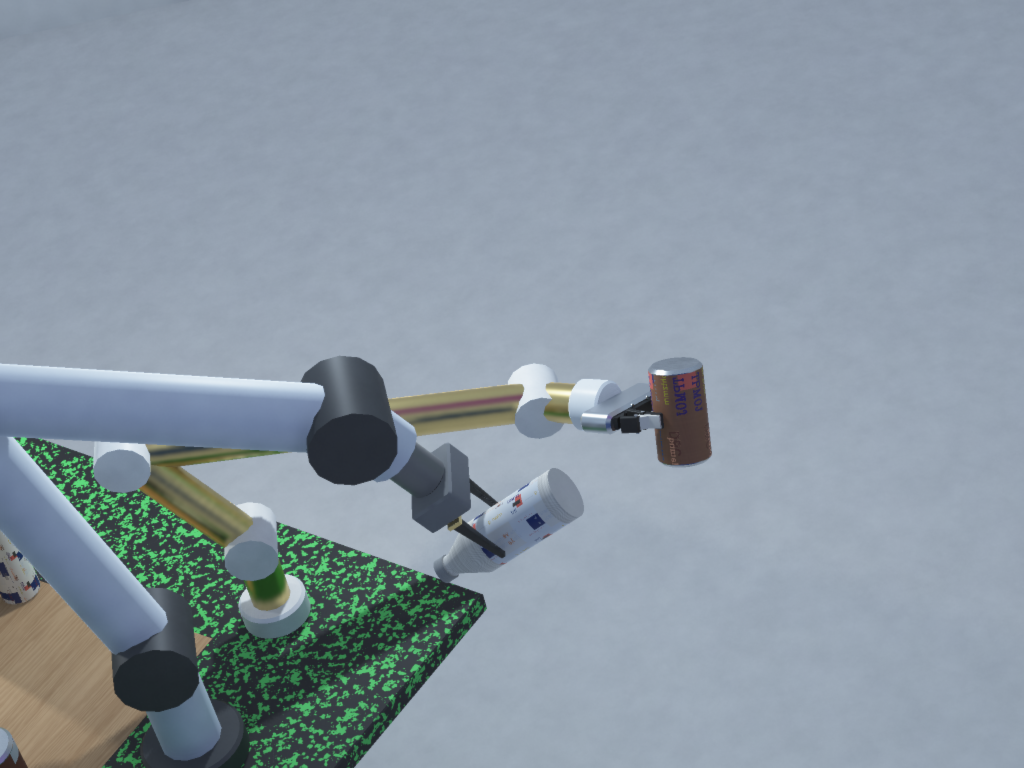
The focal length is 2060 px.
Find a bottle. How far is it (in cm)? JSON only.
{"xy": [515, 525], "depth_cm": 230.2}
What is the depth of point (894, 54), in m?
4.72
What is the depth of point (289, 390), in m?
2.17
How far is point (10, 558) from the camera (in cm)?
268.3
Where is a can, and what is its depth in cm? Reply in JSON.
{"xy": [680, 411], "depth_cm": 246.6}
